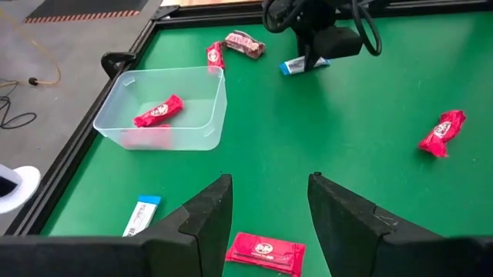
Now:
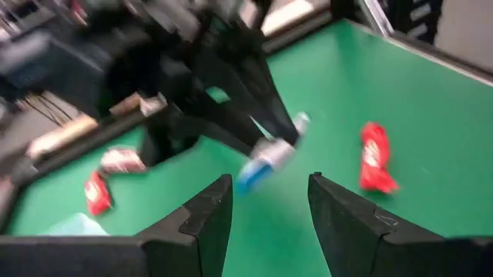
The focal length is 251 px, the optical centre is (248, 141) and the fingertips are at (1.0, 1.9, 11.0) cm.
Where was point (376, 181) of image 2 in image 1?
[432, 147]
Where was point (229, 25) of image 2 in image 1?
out of view
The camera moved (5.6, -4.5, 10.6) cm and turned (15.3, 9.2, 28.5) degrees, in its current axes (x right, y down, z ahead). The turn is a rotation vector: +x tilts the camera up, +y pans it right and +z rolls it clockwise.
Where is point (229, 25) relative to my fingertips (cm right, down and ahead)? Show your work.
Same point in image 1: out of view, so can't triangulate
Depth by eye ≈ 14.4 cm
Right of the camera = (x - centre x) * depth / focal length = (229 - 248) * 14.4 / 251 = -1.1 cm
Down from the camera = (y - centre y) * depth / focal length = (25 - 141) * 14.4 / 251 = -6.7 cm
From the fingertips = (right, down, depth) - fingertips = (-1.1, -6.7, 14.4) - (1.0, 1.9, 11.0) = (-2.1, -8.6, 3.4) cm
Between the fingers? no
